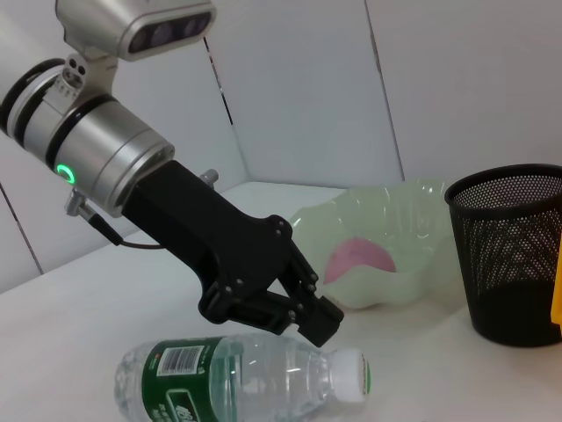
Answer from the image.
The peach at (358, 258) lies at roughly 0.466 metres from the camera.
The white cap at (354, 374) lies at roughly 0.322 metres from the camera.
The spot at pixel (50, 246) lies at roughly 0.885 metres from the camera.
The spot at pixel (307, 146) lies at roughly 0.853 metres from the camera.
